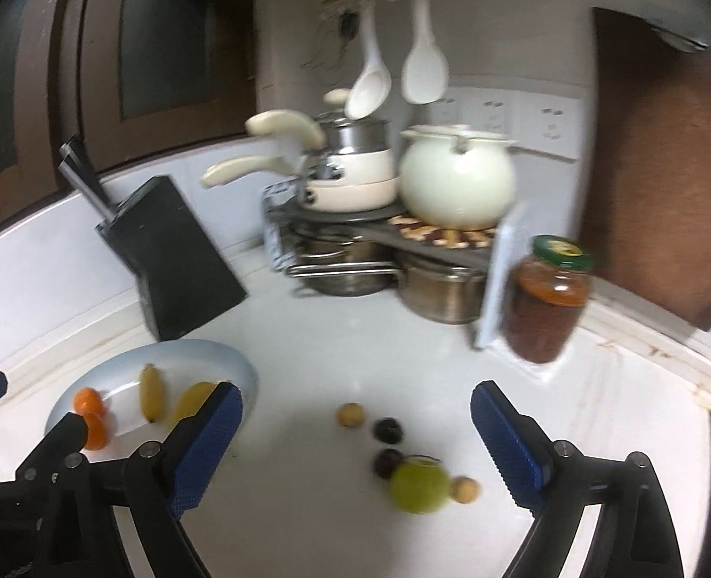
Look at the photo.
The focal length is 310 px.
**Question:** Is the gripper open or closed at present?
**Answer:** The gripper is open.

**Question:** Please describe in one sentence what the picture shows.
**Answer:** A two-fingered gripper is positioned above a white kitchen worktop that holds fruit, an oval plate, a black knife block, a rack of pots and a jar with a green lid.

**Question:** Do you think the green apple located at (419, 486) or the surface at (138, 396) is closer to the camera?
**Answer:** The green apple located at (419, 486).

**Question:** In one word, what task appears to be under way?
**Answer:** Sorting

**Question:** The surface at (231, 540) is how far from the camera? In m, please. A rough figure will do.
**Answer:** 0.18 metres.

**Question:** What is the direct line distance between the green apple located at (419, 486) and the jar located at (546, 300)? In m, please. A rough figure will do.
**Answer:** 0.23 metres.

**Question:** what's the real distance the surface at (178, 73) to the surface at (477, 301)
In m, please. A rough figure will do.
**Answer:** 0.64 metres.

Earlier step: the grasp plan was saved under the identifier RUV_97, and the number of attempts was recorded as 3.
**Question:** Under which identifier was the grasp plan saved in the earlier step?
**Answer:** Identifier RUV_97

